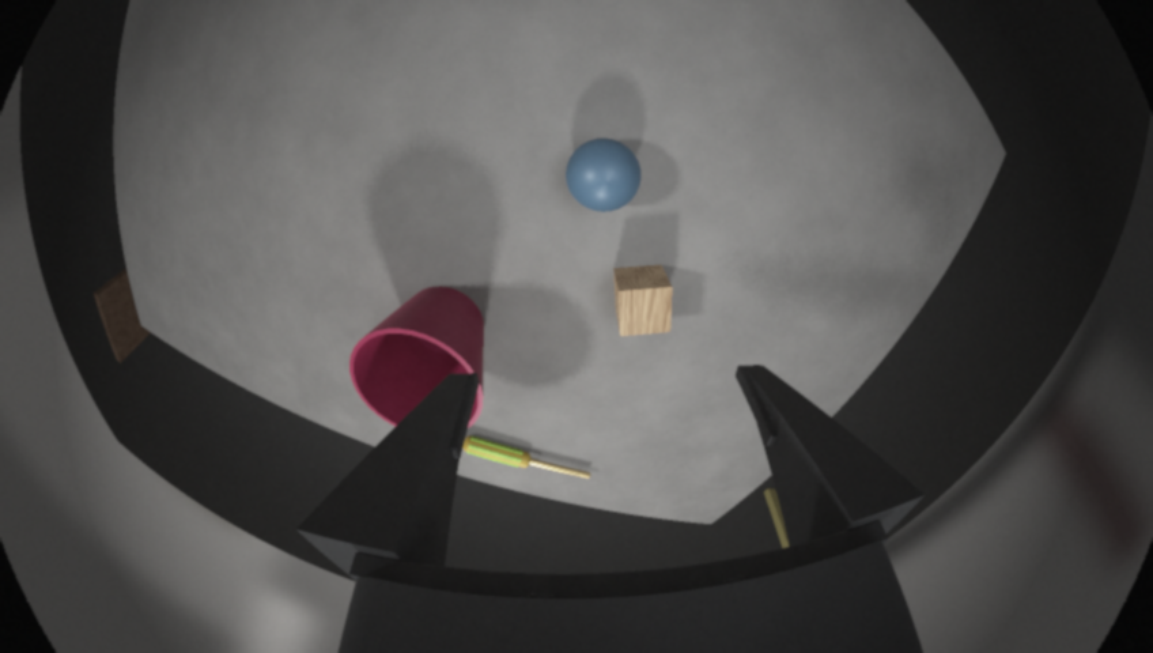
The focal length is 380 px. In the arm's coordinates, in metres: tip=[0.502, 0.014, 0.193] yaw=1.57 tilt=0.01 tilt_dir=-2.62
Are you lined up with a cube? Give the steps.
Cube: pixel (642, 299)
Going straight down, the gripper lands at: (591, 223)
Offset right in the image ≈ 0.030 m
Offset up in the image ≈ -0.038 m
Image right, in the arm's axes = (cos(yaw), sin(yaw)) = (cos(1.57), sin(1.57)) = (0.001, 1.000)
Image up, in the arm's axes = (-sin(yaw), cos(yaw)) = (-1.000, 0.001)
Move = offset right × image right + offset up × image up = 0.030 × (0.001, 1.000) + (-0.038) × (-1.000, 0.001) = (0.038, 0.030) m
New position = tip + move = (0.502, 0.014) + (0.038, 0.030) = (0.540, 0.044) m
Distance to move = √(0.038² + 0.030²) = 0.048 m
Lined up (within 0.02 m)? 0.048 ≥ 0.02, so no
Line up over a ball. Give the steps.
Ball: pixel (603, 174)
Going straight down, the gripper lands at: (591, 223)
Offset right in the image ≈ 0.004 m
Offset up in the image ≈ 0.041 m
Image right, in the arm's axes = (cos(yaw), sin(yaw)) = (cos(1.57), sin(1.57)) = (0.001, 1.000)
Image up, in the arm's axes = (-sin(yaw), cos(yaw)) = (-1.000, 0.001)
Move = offset right × image right + offset up × image up = 0.004 × (0.001, 1.000) + 0.041 × (-1.000, 0.001) = (-0.041, 0.004) m
New position = tip + move = (0.502, 0.014) + (-0.041, 0.004) = (0.461, 0.018) m
Distance to move = √((-0.041)² + 0.004²) = 0.041 m
Lined up to begin with (within 0.02 m)? 0.041 ≥ 0.02, so no
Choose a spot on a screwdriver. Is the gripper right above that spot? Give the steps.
Screwdriver: pixel (513, 456)
Going straight down, the gripper lands at: (591, 223)
Offset right in the image ≈ -0.076 m
Offset up in the image ≈ -0.220 m
Image right, in the arm's axes = (cos(yaw), sin(yaw)) = (cos(1.57), sin(1.57)) = (0.001, 1.000)
Image up, in the arm's axes = (-sin(yaw), cos(yaw)) = (-1.000, 0.001)
Move = offset right × image right + offset up × image up = -0.076 × (0.001, 1.000) + (-0.220) × (-1.000, 0.001) = (0.220, -0.076) m
New position = tip + move = (0.502, 0.014) + (0.220, -0.076) = (0.722, -0.062) m
Distance to move = √(0.220² + (-0.076)²) = 0.233 m
Lined up (within 0.02 m)? 0.233 ≥ 0.02, so no
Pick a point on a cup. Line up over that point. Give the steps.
Cup: pixel (415, 361)
Going straight down, the gripper lands at: (591, 223)
Offset right in the image ≈ -0.137 m
Offset up in the image ≈ -0.094 m
Image right, in the arm's axes = (cos(yaw), sin(yaw)) = (cos(1.57), sin(1.57)) = (0.001, 1.000)
Image up, in the arm's axes = (-sin(yaw), cos(yaw)) = (-1.000, 0.001)
Move = offset right × image right + offset up × image up = -0.137 × (0.001, 1.000) + (-0.094) × (-1.000, 0.001) = (0.094, -0.137) m
New position = tip + move = (0.502, 0.014) + (0.094, -0.137) = (0.596, -0.123) m
Distance to move = √(0.094² + (-0.137)²) = 0.166 m
Lined up to begin with (within 0.02 m)? 0.166 ≥ 0.02, so no
